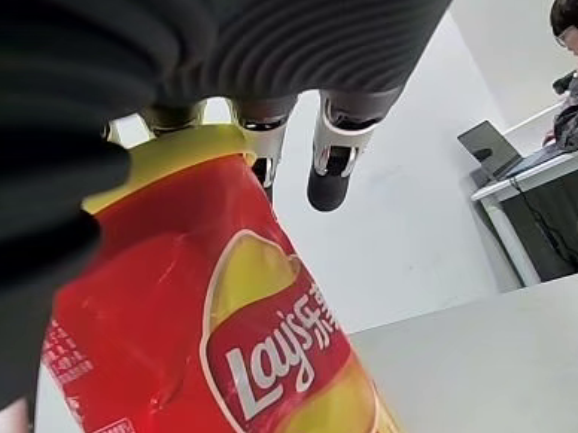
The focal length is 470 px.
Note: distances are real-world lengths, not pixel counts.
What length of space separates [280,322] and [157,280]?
0.106 ft

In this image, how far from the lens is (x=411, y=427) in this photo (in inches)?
14.76

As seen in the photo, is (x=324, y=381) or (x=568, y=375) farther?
(x=568, y=375)

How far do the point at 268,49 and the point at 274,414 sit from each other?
77 mm

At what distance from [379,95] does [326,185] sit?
61 millimetres

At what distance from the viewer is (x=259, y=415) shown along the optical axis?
10.4 centimetres

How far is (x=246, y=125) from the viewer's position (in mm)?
161

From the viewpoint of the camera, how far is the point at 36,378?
64mm

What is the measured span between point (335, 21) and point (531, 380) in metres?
0.366

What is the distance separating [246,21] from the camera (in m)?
0.077

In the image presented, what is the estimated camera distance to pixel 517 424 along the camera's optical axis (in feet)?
1.055

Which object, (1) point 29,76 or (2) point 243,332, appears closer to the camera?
(1) point 29,76

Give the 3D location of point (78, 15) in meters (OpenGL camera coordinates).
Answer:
(-0.023, 0.022, -0.052)

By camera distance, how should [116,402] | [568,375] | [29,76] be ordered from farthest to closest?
[568,375] > [116,402] > [29,76]

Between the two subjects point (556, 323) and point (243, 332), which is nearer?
point (243, 332)

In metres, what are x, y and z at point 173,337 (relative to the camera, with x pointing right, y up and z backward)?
(-0.026, -0.027, -0.101)

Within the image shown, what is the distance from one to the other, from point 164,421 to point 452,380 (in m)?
0.375

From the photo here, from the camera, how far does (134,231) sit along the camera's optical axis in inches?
4.04

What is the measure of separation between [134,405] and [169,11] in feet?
0.262

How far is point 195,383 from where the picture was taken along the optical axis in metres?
0.101

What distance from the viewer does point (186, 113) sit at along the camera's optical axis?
0.429 ft

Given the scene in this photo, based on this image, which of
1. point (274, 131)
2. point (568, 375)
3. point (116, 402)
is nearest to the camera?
point (116, 402)

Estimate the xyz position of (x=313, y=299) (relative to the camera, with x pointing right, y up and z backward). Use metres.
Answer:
(0.006, -0.022, -0.124)
